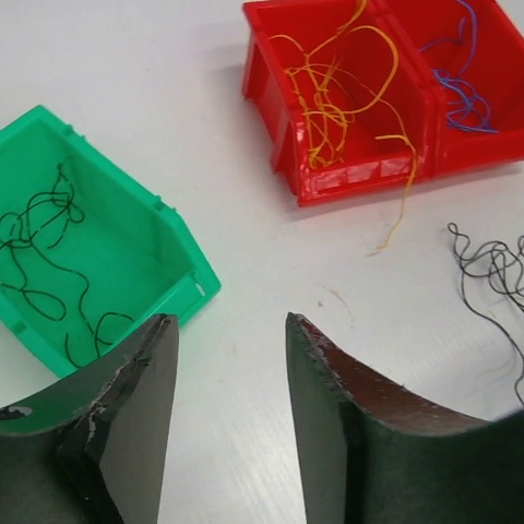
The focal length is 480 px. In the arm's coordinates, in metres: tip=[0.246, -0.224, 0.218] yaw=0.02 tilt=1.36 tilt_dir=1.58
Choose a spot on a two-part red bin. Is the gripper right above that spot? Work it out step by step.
Two-part red bin: at (507, 71)
Spot straight below the gripper: (212, 427)
Error right in the image ≈ 0.261 m
Error up in the image ≈ 0.310 m
Image right, in the arm's axes = (cos(yaw), sin(yaw)) = (cos(0.02), sin(0.02)) = (1.000, 0.020)
Image up, in the arm's axes = (-sin(yaw), cos(yaw)) = (-0.020, 1.000)
Move = error right × image right + error up × image up = 0.261 × (1.000, 0.020) + 0.310 × (-0.020, 1.000) = (0.255, 0.315) m
Target = tip + move = (0.246, -0.224) + (0.255, 0.315) = (0.501, 0.091) m
Distance to move = √(0.255² + 0.315²) = 0.405 m
Lined up (within 0.02 m)? 0.405 ≥ 0.02, so no
